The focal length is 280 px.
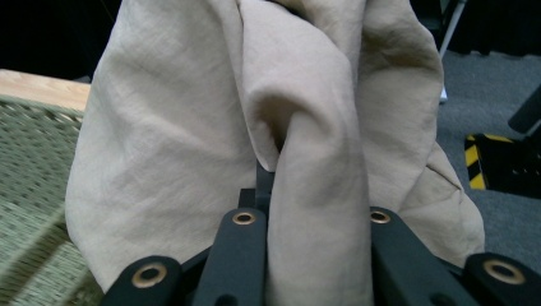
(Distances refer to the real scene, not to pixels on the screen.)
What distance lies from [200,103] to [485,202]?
1333 millimetres

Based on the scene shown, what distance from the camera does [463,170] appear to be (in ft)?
3.84

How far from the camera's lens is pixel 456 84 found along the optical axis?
161.2 cm

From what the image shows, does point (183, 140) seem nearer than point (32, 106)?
Yes

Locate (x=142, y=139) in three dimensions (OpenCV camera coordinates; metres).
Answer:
(-0.046, -0.005, 0.100)

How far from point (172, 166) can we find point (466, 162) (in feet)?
4.64

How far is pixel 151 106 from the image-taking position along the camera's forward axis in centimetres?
10.4

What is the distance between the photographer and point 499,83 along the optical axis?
5.278ft

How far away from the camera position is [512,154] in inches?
48.29

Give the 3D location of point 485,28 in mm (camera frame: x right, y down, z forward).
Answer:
(1276, -735, 1630)

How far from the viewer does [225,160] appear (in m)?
0.11

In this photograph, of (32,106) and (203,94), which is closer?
(203,94)

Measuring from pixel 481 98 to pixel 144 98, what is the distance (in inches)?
74.10

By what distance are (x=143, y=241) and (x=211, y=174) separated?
34mm

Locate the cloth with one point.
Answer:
(255,128)

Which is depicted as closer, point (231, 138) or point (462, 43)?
point (231, 138)

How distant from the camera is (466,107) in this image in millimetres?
1461

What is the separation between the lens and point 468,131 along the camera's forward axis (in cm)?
133.2
